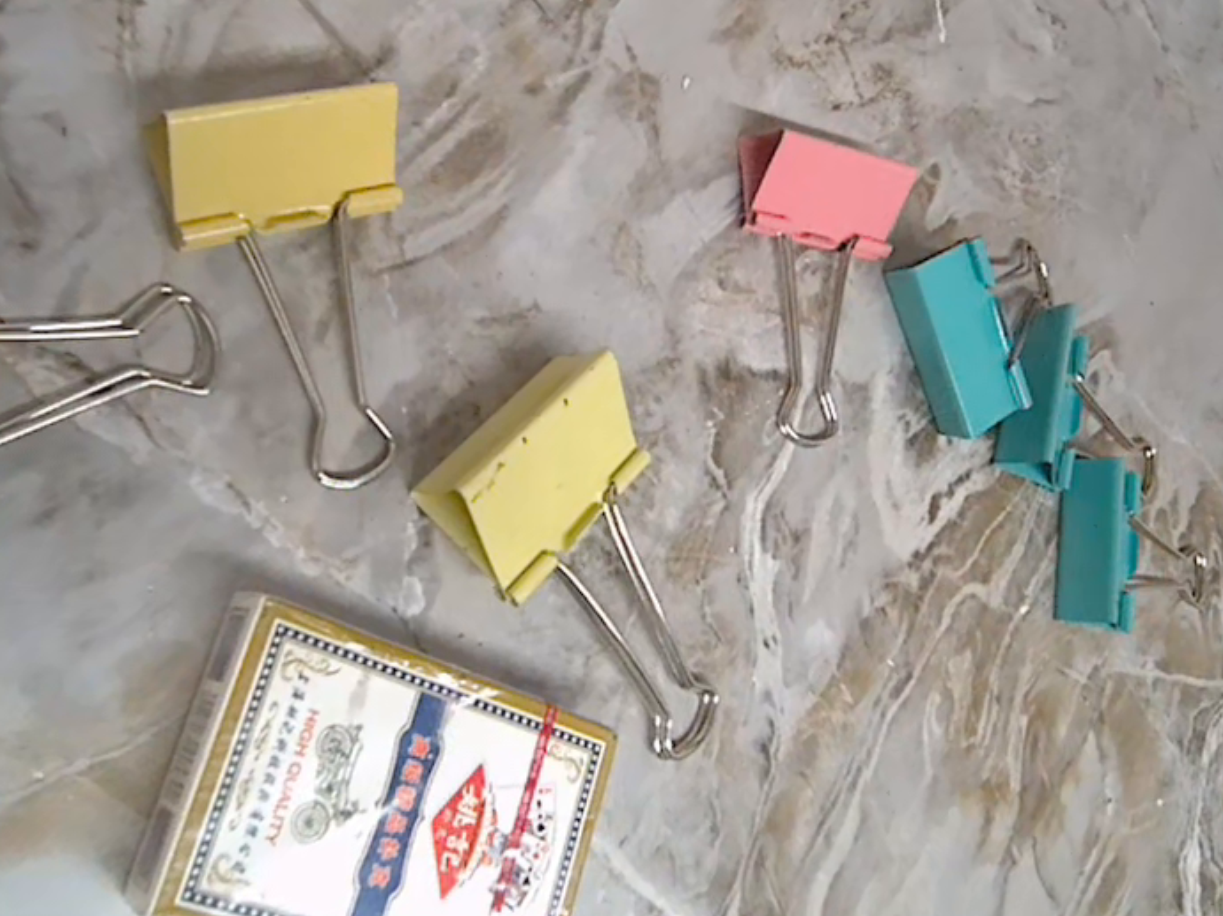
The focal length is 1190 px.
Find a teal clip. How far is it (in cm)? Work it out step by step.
Location: (938, 293)
Edges: (933, 257), (990, 428)
Apparent span = sqrt((990 - 933)^2 + (428 - 257)^2) = 180 px
Physical span: about 5.0 cm
Distance = focal length * physical span / apparent span = 1190 * 5.0 / 180 = 33.1 cm
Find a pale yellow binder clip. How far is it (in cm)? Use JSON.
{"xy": [537, 477], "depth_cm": 26.7}
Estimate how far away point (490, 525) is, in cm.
25.8
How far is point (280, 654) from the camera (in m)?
0.232
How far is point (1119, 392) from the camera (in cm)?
41.3
